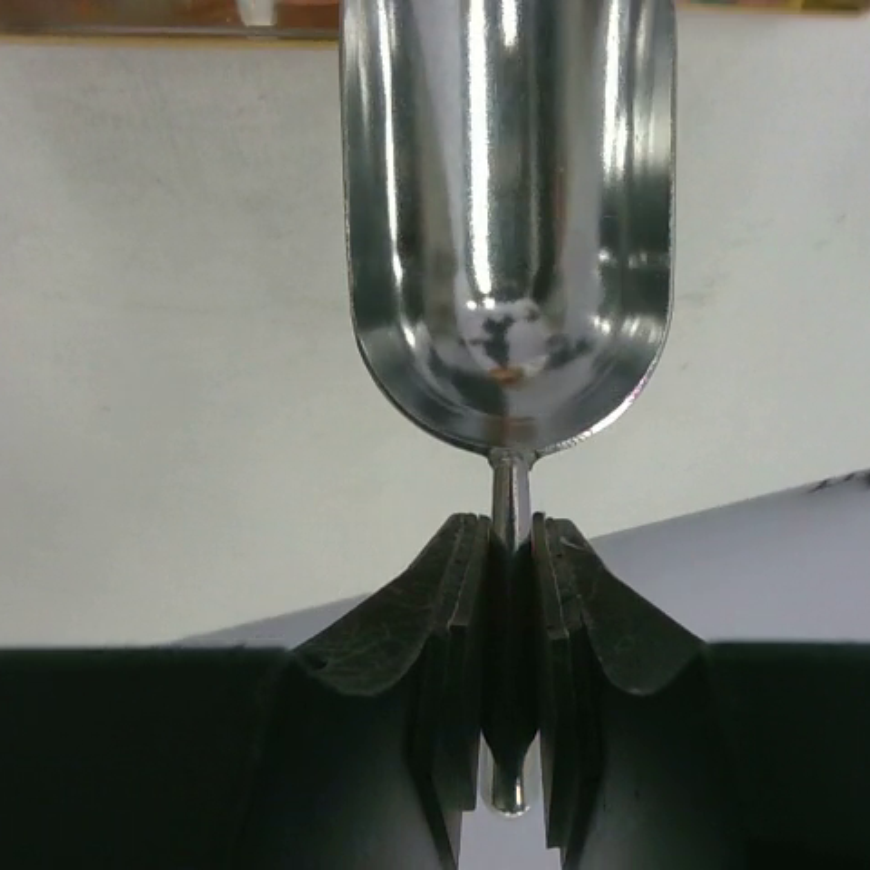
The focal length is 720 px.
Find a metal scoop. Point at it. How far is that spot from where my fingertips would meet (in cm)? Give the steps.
Where the fingertips would meet: pixel (498, 522), depth: about 14.9 cm
Metal scoop: pixel (510, 218), depth: about 12.2 cm
Forward = object depth - fingertip depth = 12.2 - 14.9 = -2.7 cm
Right of the fingertips: about 0.2 cm
Down from the fingertips: about -5.5 cm
Distance = sqrt(forward^2 + right^2 + down^2) = sqrt((-2.7)^2 + 0.2^2 + (-5.5)^2) = 6.1 cm
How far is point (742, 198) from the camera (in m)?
0.363
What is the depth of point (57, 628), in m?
0.440
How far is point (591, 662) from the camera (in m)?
0.072
